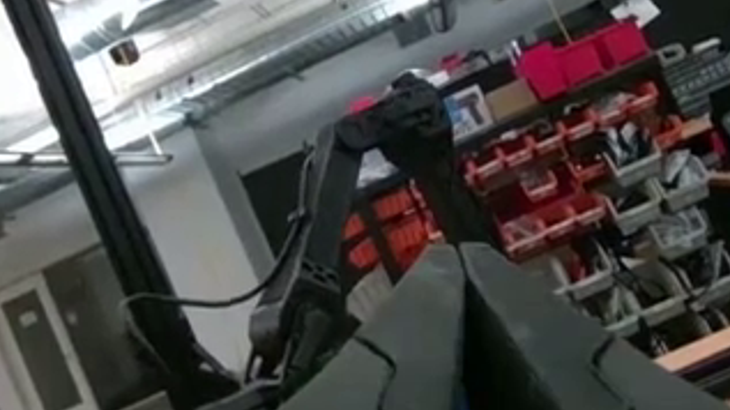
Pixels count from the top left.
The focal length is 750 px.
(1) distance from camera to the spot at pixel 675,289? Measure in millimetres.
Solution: I'd estimate 2317mm.
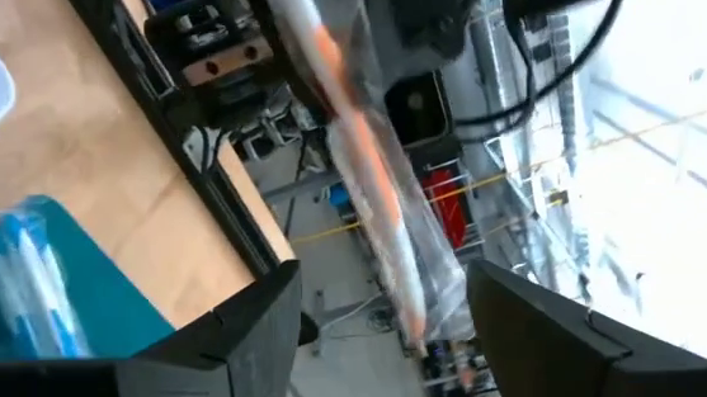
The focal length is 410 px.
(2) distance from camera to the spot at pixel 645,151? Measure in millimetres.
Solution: I'd estimate 3598mm.
